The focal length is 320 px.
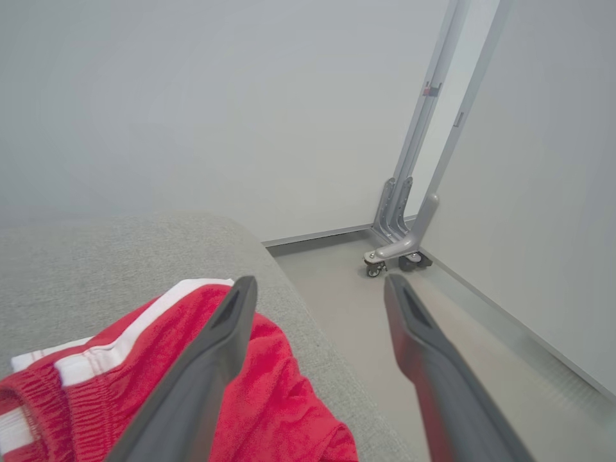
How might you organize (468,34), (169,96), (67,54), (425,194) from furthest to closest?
(425,194) > (468,34) > (169,96) > (67,54)

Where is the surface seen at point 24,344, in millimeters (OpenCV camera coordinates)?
(-185, 74, 204)

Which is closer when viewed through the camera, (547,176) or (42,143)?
(42,143)

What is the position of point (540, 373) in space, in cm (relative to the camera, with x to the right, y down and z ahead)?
(59.1, 36.3, 78.0)

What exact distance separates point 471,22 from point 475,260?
56.9cm

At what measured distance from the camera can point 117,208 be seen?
61.5 cm

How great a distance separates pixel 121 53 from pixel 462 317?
983mm

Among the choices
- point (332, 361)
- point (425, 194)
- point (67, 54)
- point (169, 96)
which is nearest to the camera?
point (332, 361)

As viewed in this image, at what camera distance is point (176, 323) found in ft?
0.62

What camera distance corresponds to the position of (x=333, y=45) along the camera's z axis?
626 millimetres

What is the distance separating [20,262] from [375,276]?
0.77 meters

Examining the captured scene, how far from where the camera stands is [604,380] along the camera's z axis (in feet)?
2.11

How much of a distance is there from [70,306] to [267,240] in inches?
23.60

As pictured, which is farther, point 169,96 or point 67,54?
point 169,96

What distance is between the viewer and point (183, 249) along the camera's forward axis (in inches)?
12.82

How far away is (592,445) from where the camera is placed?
64.4cm

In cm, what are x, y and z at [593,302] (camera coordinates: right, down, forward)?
(59.2, 14.9, 62.9)

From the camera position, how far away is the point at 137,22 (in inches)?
18.60

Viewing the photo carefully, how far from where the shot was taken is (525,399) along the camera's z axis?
718 mm

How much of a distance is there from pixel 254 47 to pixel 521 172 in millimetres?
611

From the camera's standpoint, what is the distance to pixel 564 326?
687 millimetres

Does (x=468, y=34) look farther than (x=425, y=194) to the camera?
No

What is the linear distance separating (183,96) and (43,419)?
53.2 centimetres
